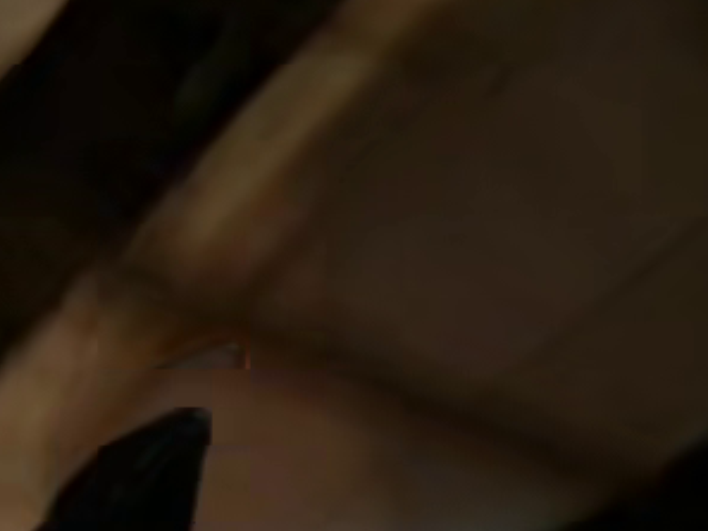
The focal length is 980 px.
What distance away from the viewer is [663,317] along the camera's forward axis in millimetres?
884

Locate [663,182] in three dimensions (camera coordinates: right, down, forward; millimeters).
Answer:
(273, -73, 848)

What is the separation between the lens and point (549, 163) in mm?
846

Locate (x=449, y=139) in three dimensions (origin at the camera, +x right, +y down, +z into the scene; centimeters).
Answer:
(8.3, -10.8, 84.2)

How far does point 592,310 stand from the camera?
885 millimetres

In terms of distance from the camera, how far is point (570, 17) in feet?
2.685

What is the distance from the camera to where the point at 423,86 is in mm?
832

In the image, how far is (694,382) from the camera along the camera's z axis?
35.50 inches

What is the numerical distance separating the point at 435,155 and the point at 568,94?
0.411ft

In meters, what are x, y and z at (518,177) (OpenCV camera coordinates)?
(0.144, -0.077, 0.849)

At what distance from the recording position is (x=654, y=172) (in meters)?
0.845

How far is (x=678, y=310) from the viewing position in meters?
0.881

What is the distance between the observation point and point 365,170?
84.8cm
